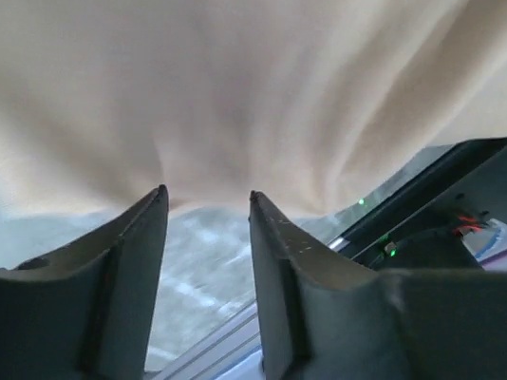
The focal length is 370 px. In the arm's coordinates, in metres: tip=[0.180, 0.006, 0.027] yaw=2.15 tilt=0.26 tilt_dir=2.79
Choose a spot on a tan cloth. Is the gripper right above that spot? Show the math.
Tan cloth: pixel (104, 62)
Going straight down, the gripper lands at: (198, 156)
Offset right in the picture ≈ -0.032 m
Offset up in the picture ≈ 0.050 m
Picture right, in the arm's axes = (cos(yaw), sin(yaw)) = (cos(2.15), sin(2.15)) = (-0.547, 0.837)
Picture up, in the arm's axes = (-sin(yaw), cos(yaw)) = (-0.837, -0.547)
Move = offset right * picture right + offset up * picture up = -0.032 * (-0.547, 0.837) + 0.050 * (-0.837, -0.547) = (-0.024, -0.054) m
Goal = tip + move = (0.180, 0.006) + (-0.024, -0.054) = (0.156, -0.048) m
Length of the move = sqrt((-0.024)^2 + (-0.054)^2) = 0.059 m
Lined up (within 0.02 m)? 0.059 >= 0.02, so no
